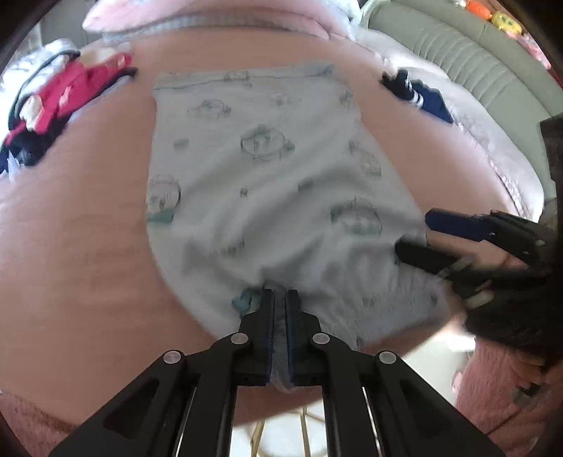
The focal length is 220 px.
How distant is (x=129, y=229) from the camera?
0.12m

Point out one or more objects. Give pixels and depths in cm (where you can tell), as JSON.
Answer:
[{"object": "bed", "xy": [81, 253]}, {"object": "pale printed garment", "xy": [267, 183], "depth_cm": 14.5}]

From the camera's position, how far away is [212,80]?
0.653 ft

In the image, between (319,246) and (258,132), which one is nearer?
(319,246)

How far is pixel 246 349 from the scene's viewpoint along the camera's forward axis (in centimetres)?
7.1

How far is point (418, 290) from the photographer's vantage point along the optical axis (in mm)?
131

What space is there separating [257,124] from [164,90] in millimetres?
138

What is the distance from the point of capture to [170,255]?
112 millimetres

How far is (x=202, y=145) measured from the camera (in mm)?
153

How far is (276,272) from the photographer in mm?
120

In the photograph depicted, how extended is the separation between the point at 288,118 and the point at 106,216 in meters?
0.18

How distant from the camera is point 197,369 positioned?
0.206ft

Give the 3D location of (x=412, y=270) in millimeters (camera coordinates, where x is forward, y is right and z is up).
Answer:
(137, 98, -22)

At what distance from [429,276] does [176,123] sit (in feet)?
0.81

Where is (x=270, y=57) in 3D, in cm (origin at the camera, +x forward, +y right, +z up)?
(28.0, -1.4, 31.9)

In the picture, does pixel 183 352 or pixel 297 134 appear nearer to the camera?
pixel 183 352

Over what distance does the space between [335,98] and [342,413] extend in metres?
0.29

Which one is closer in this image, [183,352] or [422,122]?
[183,352]
